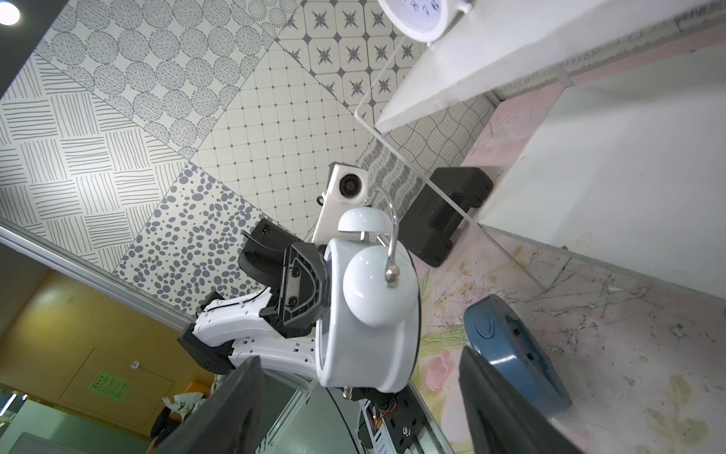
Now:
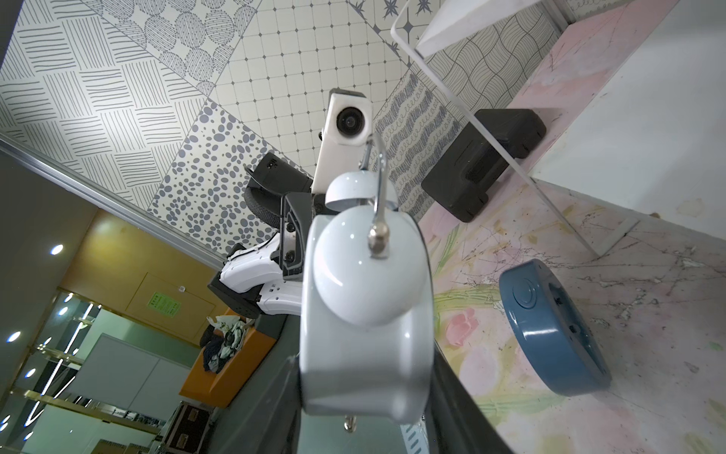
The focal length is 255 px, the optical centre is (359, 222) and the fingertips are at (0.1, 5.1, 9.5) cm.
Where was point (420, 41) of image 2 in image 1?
[380, 119]
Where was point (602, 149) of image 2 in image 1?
[527, 197]
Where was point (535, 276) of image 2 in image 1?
[491, 309]
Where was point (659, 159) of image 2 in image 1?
[564, 204]
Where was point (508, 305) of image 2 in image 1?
[472, 338]
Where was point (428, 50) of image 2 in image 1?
[386, 128]
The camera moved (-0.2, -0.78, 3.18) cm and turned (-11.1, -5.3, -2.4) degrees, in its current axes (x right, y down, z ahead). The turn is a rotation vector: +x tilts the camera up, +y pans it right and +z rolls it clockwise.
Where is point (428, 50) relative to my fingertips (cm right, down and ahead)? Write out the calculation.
In image 1: (386, 128)
Lens distortion: small, but non-square pixels can throw off triangulation
Depth by eye ~ 19.9 cm
Right of the camera ~ 5.4 cm
Down from the camera ~ -12.5 cm
Offset = (right, down, depth) - fingertips = (5.4, -12.5, 19.9) - (0.1, 5.1, 9.5) = (5.3, -17.6, 10.4) cm
Is that point where the fingertips would close? no
